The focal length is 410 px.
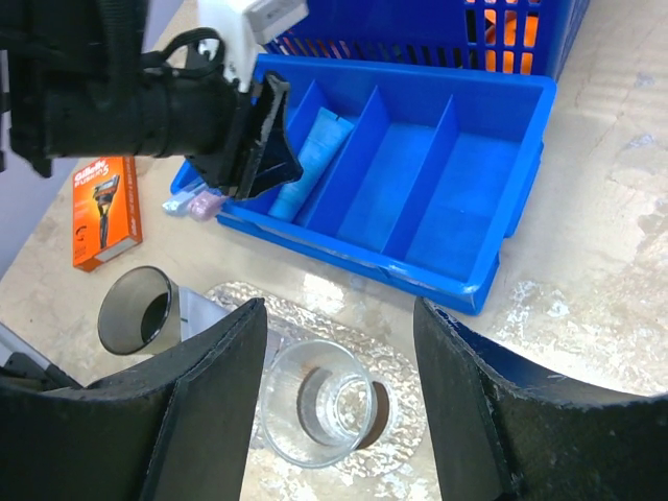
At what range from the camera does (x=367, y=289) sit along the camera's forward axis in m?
0.414

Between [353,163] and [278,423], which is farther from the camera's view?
[353,163]

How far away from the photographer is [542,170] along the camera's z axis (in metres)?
0.394

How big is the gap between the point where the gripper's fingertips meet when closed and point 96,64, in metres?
0.180

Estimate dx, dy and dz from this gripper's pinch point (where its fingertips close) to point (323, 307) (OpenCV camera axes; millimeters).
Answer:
(-18, 34, 275)

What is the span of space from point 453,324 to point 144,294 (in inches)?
14.51

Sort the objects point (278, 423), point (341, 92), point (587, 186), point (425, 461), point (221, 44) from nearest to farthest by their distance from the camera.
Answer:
point (221, 44), point (278, 423), point (425, 461), point (587, 186), point (341, 92)

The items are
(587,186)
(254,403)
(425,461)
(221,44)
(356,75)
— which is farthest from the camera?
(356,75)

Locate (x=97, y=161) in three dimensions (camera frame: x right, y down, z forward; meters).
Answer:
(-0.379, -0.148, 0.630)

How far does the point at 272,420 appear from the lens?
291 millimetres

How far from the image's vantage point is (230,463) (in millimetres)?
101

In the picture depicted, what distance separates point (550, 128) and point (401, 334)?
253 mm

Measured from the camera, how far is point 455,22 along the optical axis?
0.340 meters

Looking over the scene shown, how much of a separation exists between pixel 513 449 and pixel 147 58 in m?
0.275

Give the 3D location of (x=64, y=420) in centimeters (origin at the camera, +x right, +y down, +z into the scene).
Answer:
(-3.1, 1.8, 4.6)

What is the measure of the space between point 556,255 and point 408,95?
0.692 feet

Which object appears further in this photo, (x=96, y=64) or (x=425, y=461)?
(x=425, y=461)

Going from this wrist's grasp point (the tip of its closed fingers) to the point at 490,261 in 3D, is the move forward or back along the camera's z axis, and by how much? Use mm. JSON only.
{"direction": "forward", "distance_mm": 147}

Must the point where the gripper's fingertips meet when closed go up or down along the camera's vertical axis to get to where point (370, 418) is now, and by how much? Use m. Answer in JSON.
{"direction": "down", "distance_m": 0.086}

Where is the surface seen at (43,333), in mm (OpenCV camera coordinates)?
(-415, 106, 562)

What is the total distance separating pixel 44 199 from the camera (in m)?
0.686

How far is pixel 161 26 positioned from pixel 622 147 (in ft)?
2.576

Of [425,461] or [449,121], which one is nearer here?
[425,461]

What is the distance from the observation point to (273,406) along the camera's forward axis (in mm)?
298

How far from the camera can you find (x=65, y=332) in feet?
1.798

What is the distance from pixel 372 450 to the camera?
354mm

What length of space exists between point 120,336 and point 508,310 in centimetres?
35.6
